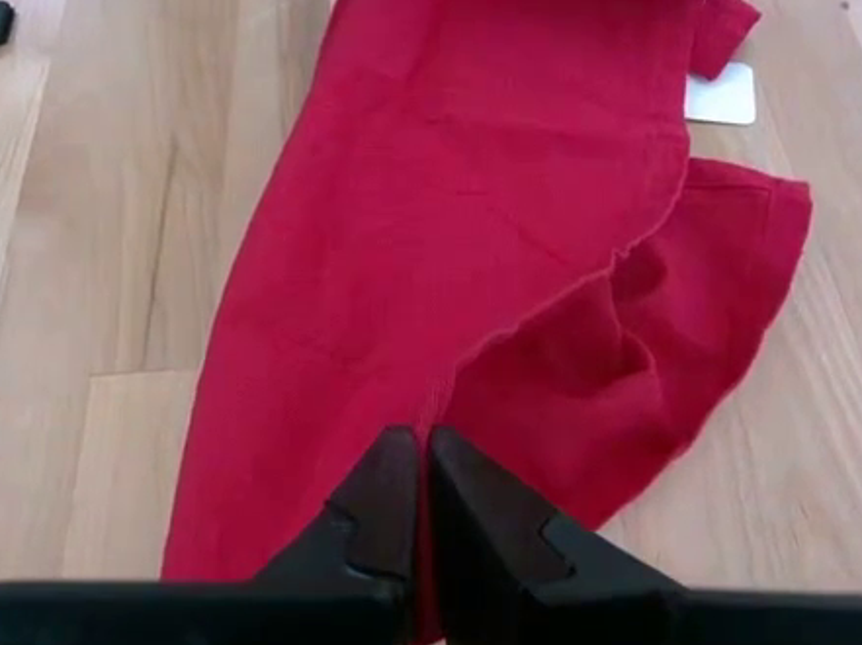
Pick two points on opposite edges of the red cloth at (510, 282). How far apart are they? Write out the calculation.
Actual span ≈ 19.2 cm
Endpoints: (229, 282), (788, 282)
Span in the image = 788 - 229 = 559 px
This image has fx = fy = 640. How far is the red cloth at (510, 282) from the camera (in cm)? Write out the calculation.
Distance = focal length * actual span / span in the image = 640 * 19.2 / 559 = 22.0 cm
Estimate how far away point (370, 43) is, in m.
0.254
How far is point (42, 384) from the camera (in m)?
0.239
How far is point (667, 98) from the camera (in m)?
0.244
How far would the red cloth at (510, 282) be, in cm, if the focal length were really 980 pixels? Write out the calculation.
Distance = focal length * actual span / span in the image = 980 * 19.2 / 559 = 33.7 cm
